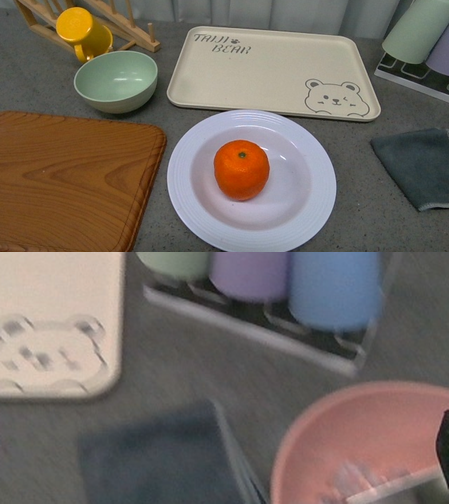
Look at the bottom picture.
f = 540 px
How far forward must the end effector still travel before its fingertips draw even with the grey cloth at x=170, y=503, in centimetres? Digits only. 18.2
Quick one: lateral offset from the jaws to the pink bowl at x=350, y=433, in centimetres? 12.0 right
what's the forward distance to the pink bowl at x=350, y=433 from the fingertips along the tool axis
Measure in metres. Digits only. 0.195
